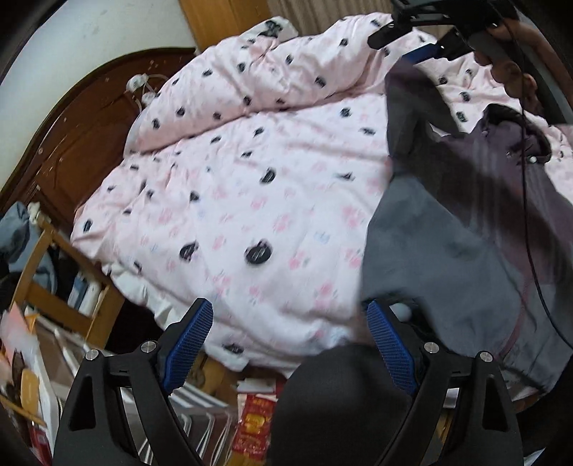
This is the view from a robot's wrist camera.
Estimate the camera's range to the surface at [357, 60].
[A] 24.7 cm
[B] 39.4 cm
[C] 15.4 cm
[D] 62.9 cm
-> [B] 39.4 cm
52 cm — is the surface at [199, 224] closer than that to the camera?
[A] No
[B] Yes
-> [B] Yes
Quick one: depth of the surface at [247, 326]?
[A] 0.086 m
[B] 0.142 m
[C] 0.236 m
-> [C] 0.236 m
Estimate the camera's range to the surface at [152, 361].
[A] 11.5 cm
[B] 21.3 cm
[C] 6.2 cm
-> [C] 6.2 cm
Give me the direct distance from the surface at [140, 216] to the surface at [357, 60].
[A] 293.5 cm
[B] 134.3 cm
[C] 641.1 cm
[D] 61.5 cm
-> [D] 61.5 cm
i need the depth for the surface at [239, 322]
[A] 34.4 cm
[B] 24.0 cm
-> [B] 24.0 cm
